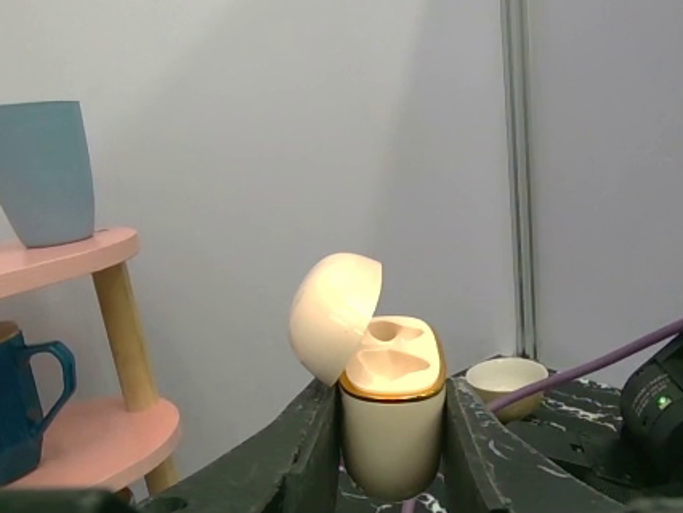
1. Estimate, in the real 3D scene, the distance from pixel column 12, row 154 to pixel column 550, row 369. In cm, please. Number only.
90.6
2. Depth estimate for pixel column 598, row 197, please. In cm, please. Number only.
94.2
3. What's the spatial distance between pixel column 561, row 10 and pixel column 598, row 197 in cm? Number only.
28.4
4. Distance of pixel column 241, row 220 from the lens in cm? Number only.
78.9
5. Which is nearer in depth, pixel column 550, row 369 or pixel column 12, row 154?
pixel column 12, row 154
